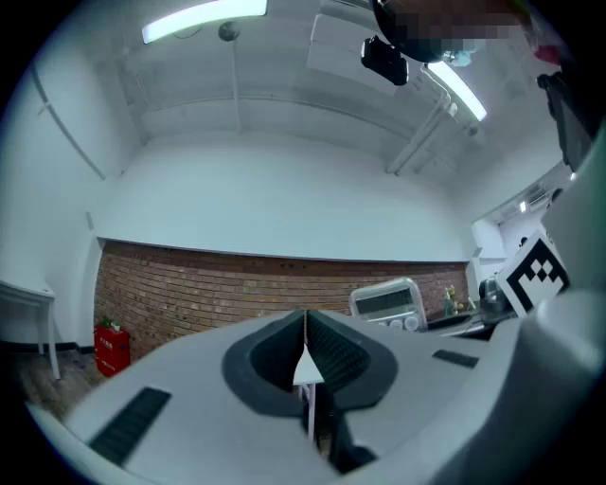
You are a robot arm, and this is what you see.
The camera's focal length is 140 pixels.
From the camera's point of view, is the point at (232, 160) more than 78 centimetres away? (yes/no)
Yes.

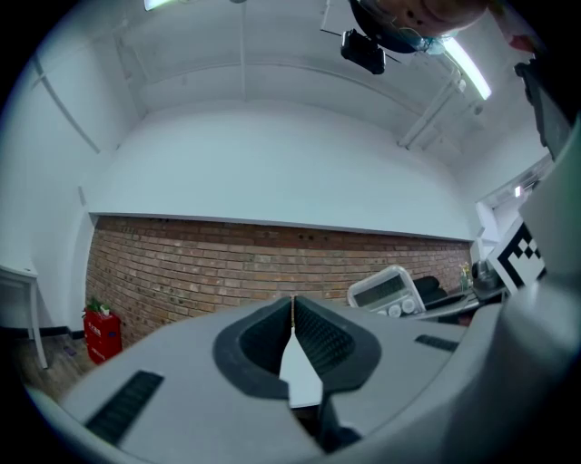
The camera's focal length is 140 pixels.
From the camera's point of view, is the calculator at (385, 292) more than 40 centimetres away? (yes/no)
No.

